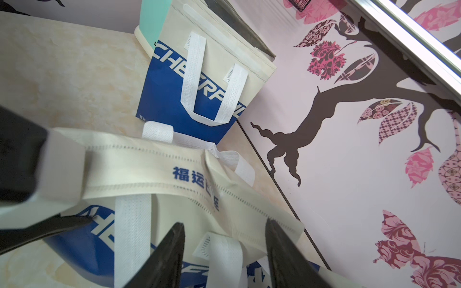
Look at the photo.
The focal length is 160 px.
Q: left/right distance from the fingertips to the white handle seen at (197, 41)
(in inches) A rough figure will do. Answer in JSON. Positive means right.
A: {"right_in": -2}
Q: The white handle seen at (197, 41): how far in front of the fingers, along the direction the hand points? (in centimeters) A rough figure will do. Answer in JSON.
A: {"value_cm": 24}
